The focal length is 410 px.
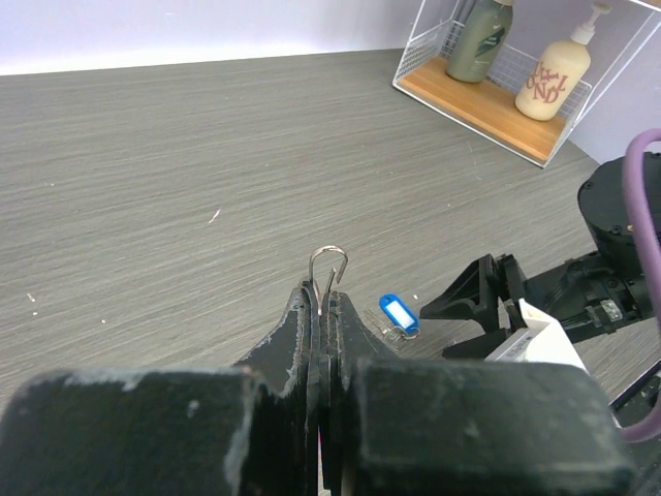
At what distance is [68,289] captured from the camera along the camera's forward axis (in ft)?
1.189

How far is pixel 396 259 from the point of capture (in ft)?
1.542

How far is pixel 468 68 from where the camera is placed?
0.763 m

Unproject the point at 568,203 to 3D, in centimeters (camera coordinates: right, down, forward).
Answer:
(36.7, -7.3, 62.2)

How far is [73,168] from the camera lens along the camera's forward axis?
45.1cm

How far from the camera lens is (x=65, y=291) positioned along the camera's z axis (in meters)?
0.360

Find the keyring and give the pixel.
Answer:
(328, 271)

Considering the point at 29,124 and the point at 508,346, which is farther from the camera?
the point at 29,124

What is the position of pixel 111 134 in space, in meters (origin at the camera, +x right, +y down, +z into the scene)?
(-0.273, -0.143, 0.499)

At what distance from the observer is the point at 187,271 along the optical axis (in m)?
0.401

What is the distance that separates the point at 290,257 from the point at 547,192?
43.7cm

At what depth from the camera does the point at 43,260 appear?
0.375 m

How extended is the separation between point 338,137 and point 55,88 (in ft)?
1.262

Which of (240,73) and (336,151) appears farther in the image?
(240,73)

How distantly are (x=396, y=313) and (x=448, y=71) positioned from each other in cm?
57.8

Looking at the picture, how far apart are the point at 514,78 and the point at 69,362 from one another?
86.1 centimetres

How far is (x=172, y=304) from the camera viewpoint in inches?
14.79

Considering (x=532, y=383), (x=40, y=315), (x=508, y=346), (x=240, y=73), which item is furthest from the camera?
(x=240, y=73)
